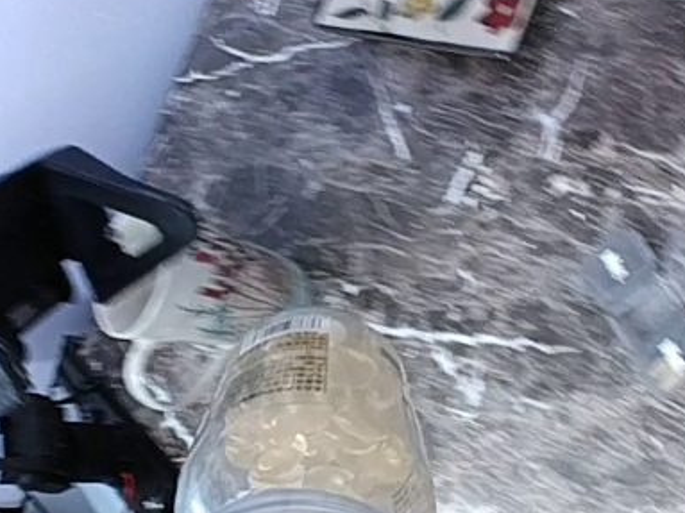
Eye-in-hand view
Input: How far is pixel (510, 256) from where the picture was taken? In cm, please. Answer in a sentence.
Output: The depth of pixel (510, 256) is 36.7cm.
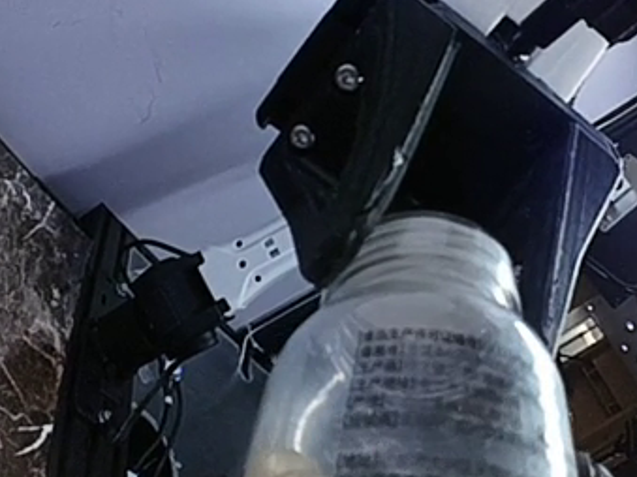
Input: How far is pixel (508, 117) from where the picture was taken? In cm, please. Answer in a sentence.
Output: The depth of pixel (508, 117) is 17.4cm.
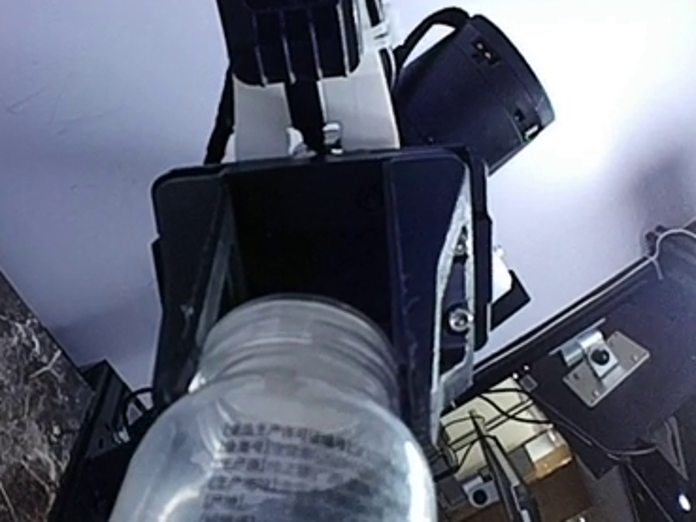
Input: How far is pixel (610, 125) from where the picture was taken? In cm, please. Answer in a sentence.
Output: The depth of pixel (610, 125) is 79.1cm.
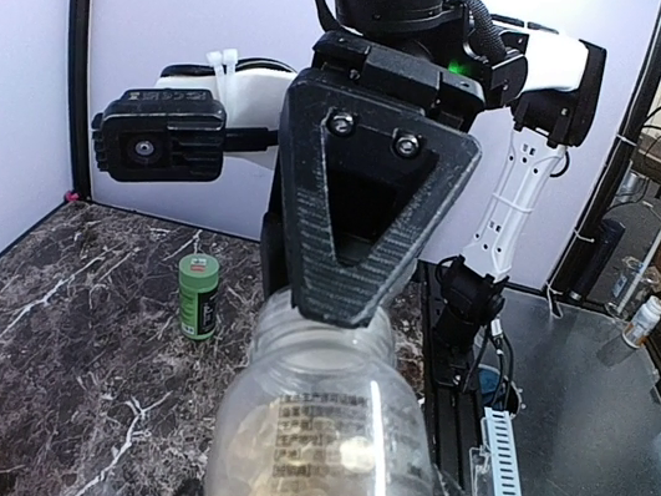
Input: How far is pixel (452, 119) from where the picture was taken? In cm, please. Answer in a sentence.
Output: The depth of pixel (452, 119) is 14.4cm.
